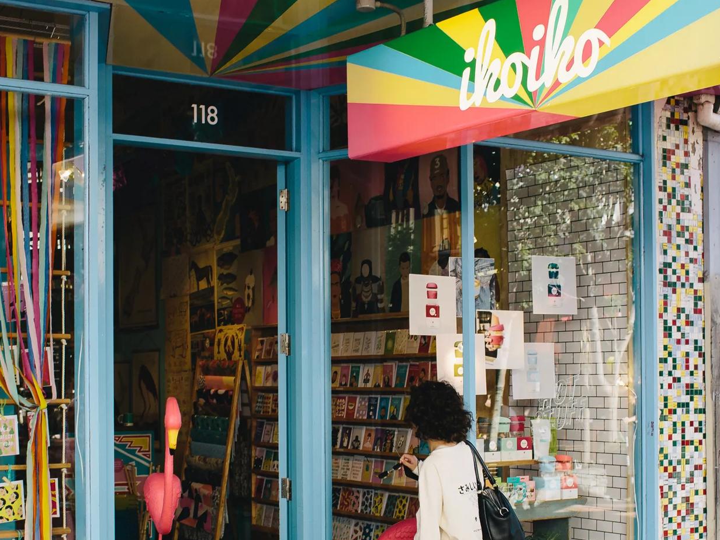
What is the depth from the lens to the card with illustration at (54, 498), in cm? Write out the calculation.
Edges: (54, 478), (56, 518)
Physical span parallel to the image plane ≈ 18.7 cm
Span in pixels = √((56 - 54)² + (518 - 478)²) = 40 px
Focal length ≈ 1060 px
Distance from the camera = focal length × physical span / span in pixels = 1060 × 18.7 / 40 = 495.6 cm
